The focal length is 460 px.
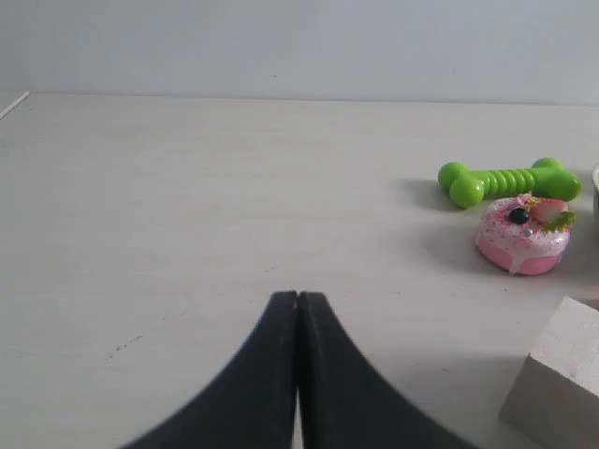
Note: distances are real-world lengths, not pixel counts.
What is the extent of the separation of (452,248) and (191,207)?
24.6 cm

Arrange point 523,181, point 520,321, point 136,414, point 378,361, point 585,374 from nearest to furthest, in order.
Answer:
point 585,374
point 136,414
point 378,361
point 520,321
point 523,181

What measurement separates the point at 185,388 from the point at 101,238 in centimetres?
17.6

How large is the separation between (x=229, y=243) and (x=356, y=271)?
0.11 meters

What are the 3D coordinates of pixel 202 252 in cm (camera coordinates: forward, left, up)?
(39.7, 8.2, -4.2)

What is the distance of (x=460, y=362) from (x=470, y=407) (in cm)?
3.2

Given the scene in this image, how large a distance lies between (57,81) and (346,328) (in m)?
0.56

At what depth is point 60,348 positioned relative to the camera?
12.43 inches

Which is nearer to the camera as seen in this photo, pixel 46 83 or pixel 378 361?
pixel 378 361

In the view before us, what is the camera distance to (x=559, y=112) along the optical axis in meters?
0.66

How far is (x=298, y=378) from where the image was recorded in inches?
3.96

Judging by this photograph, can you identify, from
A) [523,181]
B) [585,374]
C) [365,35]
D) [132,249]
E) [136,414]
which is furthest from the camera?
[365,35]

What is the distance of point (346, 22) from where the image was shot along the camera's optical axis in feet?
2.01

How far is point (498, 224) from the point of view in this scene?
37.9cm

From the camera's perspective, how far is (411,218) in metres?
0.44

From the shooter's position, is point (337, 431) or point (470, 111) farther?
point (470, 111)

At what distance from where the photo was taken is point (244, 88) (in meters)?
0.67

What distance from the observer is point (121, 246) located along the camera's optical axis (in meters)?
0.40

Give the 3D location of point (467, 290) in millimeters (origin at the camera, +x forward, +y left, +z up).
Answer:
(368, -135, -69)

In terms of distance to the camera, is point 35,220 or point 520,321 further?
point 35,220

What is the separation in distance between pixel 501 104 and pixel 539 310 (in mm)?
406

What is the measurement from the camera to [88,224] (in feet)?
1.39

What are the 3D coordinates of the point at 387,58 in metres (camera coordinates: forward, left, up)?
(0.642, -0.124, 0.201)
